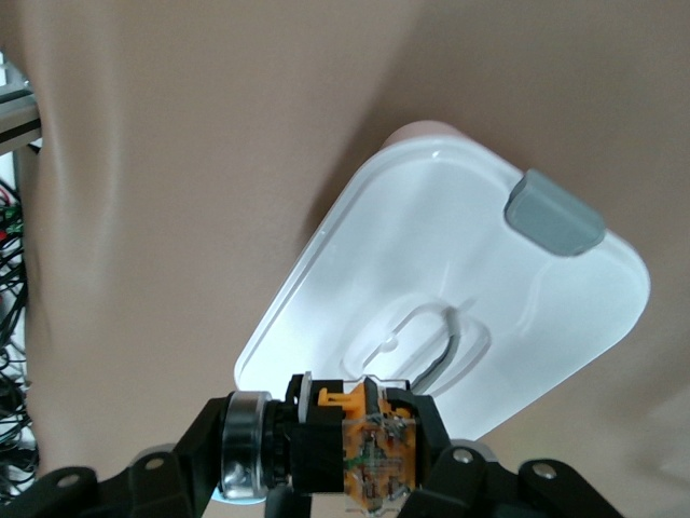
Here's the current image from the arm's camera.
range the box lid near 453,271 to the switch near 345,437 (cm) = 18.7
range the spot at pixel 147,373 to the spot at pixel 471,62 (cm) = 62.8
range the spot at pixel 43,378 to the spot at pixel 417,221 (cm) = 73.4
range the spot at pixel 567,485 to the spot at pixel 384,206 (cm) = 19.7
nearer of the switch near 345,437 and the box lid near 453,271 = switch
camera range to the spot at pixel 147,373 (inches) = 25.9
